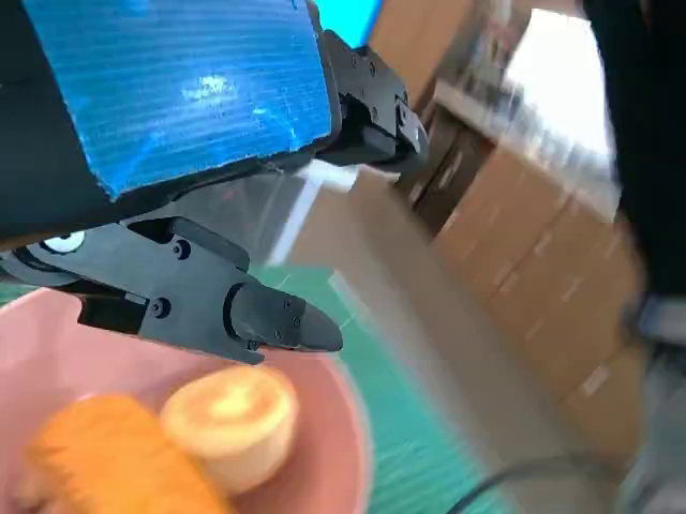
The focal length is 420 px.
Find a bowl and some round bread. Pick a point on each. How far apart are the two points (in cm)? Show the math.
Bowl: pixel (343, 428), depth ~ 23.7 cm
Round bread: pixel (230, 421), depth ~ 23.8 cm
Offset across the image ~ 6.4 cm
Depth offset = 23.8 - 23.7 = 0.1 cm
Straight-line distance = sqrt(offset across the image**2 + depth offset**2) = sqrt(6.4**2 + 0.1**2) = 6.4 cm
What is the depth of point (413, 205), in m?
3.135
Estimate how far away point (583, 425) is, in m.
1.830
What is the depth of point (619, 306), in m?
1.823
